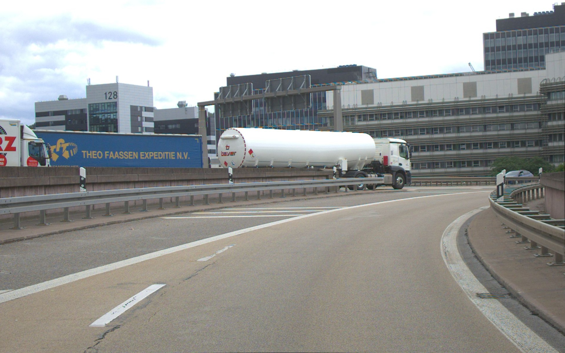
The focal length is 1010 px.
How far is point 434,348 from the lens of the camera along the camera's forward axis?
839 cm

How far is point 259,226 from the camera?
2383cm

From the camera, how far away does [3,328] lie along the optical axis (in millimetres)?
9140

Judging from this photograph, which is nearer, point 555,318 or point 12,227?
point 555,318

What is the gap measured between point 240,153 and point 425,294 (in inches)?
1569

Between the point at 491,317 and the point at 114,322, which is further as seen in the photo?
the point at 491,317

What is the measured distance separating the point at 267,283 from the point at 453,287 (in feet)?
7.62

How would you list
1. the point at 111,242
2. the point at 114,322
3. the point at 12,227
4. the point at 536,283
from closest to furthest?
the point at 114,322 < the point at 536,283 < the point at 111,242 < the point at 12,227

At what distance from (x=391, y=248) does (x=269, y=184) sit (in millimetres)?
19193

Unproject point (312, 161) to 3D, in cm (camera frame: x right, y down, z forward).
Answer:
(177, -62, 5519)

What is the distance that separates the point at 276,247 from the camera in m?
18.0

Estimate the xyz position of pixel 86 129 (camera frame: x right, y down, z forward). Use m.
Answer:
(-12.05, -2.68, 62.70)

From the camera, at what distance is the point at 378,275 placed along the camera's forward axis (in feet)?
45.5

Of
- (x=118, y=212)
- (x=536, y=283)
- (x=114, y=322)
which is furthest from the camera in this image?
(x=118, y=212)

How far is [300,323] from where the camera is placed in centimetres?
968

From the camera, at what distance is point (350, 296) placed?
38.3 ft

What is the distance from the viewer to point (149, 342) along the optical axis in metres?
8.56

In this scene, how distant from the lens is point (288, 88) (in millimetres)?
75088

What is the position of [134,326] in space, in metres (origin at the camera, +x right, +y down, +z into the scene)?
(-1.36, 1.41, 9.35)

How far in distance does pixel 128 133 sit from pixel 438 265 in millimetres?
51103

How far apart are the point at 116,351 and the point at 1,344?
3.31 ft

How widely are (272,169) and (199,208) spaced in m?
16.6
